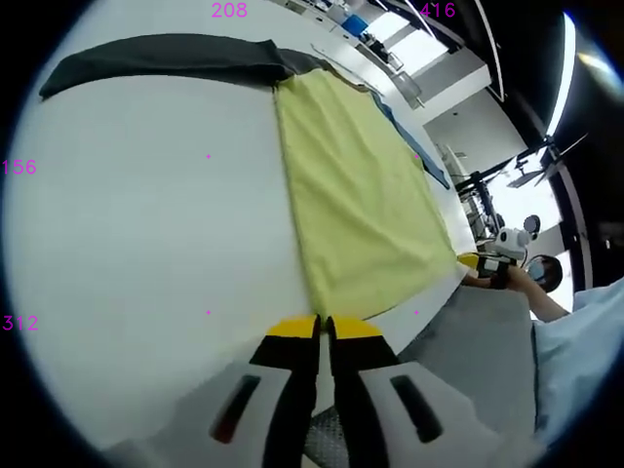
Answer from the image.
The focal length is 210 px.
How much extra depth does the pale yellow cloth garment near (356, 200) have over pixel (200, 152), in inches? Looks like 3.3 inches.
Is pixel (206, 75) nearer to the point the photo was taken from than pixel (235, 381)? No.
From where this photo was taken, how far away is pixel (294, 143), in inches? That's 6.6 inches.
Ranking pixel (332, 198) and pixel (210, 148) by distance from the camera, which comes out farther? Pixel (332, 198) is more distant.
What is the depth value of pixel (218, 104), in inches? Approximately 5.1 inches.
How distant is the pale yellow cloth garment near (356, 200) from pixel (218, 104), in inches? 6.0 inches
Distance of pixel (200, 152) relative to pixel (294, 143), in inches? I'd say 3.3 inches.
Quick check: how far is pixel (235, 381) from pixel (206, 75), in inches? About 8.9 inches.
